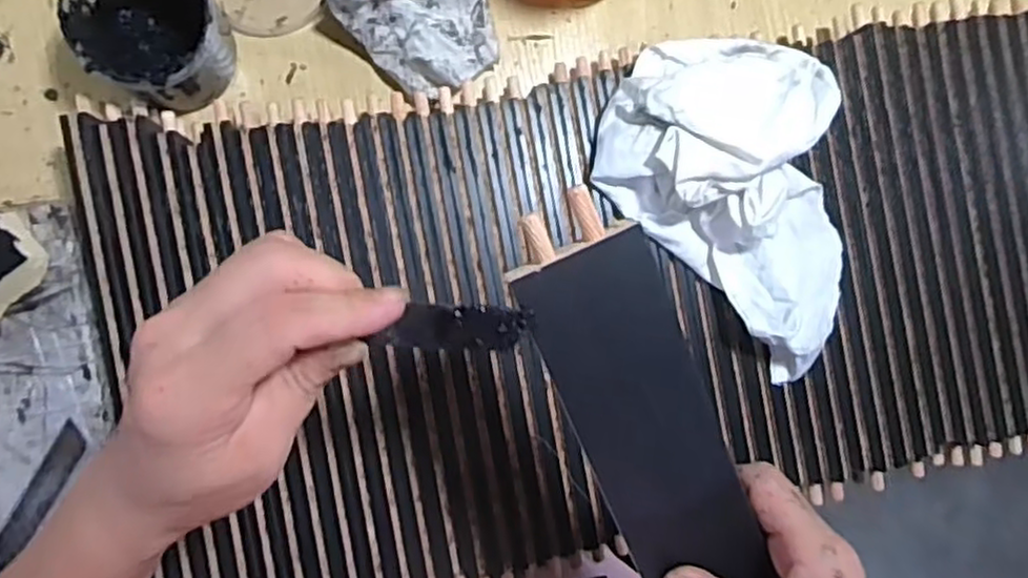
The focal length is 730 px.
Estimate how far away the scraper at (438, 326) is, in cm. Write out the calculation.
Endpoints: (371, 335), (517, 342)
True size ≈ 5.4 cm
Size in pixels = sqrt((517 - 371)^2 + (342 - 335)^2) = 146 px
Depth = focal length * true size / size in pixels = 730 * 5.4 / 146 = 27.0 cm
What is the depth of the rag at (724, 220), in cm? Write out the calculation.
Endpoints: (775, 43), (775, 385)
True size ≈ 21.0 cm
Size in pixels = 385 - 43 = 342 px
Depth = focal length * true size / size in pixels = 730 * 21.0 / 342 = 44.8 cm
